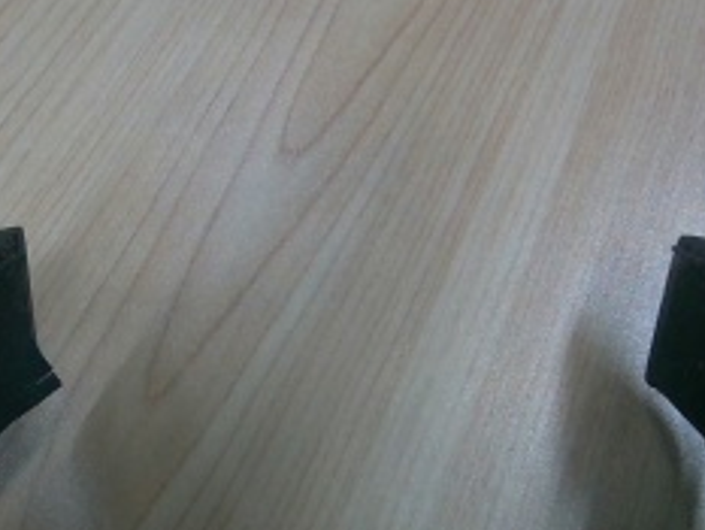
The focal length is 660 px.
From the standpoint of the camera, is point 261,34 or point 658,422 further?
point 261,34

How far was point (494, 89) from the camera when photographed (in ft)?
0.42

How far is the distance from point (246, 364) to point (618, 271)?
2.45 inches

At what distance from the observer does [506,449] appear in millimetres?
100

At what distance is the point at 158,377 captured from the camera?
0.10m

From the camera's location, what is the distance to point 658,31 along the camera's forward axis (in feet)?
0.43

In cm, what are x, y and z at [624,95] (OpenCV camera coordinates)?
(5.0, -3.2, 12.6)

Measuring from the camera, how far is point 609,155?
121 millimetres

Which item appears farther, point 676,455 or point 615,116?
point 615,116

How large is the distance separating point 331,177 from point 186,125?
3.1 cm

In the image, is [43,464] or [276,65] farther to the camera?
[276,65]

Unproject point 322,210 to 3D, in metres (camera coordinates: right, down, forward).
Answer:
(-0.006, -0.010, 0.116)

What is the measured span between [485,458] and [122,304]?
2.48 inches

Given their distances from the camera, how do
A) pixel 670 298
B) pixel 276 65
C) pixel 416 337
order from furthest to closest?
1. pixel 276 65
2. pixel 416 337
3. pixel 670 298

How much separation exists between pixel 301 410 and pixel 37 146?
7.4 cm

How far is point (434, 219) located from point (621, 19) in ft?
0.20

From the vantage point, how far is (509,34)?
0.13 metres

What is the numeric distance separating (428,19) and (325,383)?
0.08 meters

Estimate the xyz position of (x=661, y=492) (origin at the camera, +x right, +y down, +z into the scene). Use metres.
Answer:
(0.043, 0.032, 0.098)

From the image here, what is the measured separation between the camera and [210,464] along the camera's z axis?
0.10 metres

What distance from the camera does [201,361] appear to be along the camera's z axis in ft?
0.34

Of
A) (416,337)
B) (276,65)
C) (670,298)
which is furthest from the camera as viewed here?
(276,65)

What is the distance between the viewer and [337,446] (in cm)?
10.0
